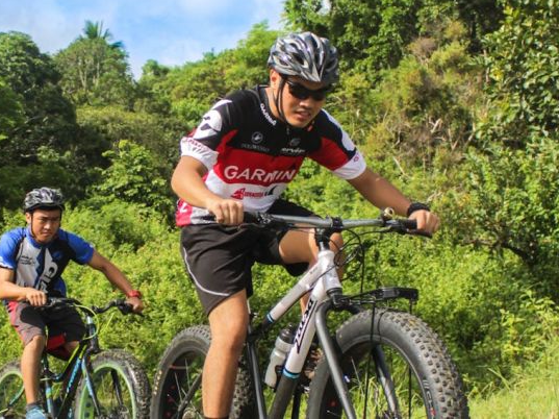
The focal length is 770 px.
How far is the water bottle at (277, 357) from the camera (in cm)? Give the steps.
Edge pixels: (291, 325), (267, 385)
Actual size ≈ 30.4 cm
Size in pixels = √((291 - 267)² + (385 - 325)²) = 65 px
Depth = focal length × actual size / size in pixels = 770 × 30.4 / 65 = 360.1 cm
